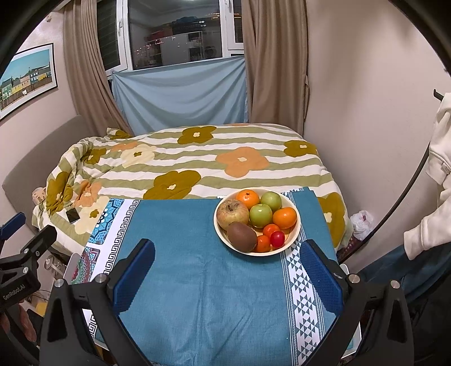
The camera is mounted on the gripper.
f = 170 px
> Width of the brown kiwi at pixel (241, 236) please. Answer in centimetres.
Just about 6.5 cm.
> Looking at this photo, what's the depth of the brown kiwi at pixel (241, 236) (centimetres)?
I'd say 31.8 cm.
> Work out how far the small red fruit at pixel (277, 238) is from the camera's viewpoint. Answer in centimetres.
It's about 32.8 cm away.
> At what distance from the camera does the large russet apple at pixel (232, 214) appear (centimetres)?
It's roughly 35.5 cm from the lens.
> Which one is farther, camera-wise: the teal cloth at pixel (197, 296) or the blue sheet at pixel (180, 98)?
the blue sheet
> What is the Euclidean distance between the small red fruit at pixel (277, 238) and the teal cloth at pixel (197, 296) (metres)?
Somewhere around 0.194 m.
